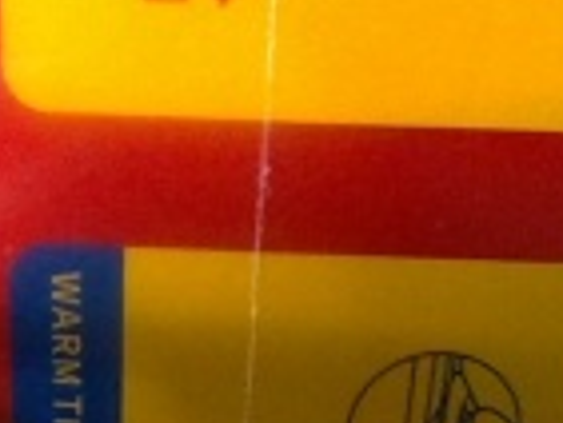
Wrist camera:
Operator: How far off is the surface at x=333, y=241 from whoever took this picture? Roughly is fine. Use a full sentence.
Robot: The distance between the lens and the surface at x=333, y=241 is 69 mm.
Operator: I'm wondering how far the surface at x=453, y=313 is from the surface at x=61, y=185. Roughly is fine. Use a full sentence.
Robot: Taking depth into account, the surface at x=61, y=185 and the surface at x=453, y=313 are 33 mm apart.
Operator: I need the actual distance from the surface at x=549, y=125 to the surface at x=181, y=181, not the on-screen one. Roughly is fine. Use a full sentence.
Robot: The surface at x=181, y=181 lies at a distance from the surface at x=549, y=125 of about 28 mm.
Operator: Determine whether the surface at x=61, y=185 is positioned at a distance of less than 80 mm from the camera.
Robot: yes
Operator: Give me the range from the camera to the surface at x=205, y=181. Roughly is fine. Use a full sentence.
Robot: The picture puts the surface at x=205, y=181 at a depth of 66 mm.
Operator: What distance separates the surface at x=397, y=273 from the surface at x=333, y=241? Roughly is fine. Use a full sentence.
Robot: The surface at x=397, y=273 and the surface at x=333, y=241 are 6 mm apart.
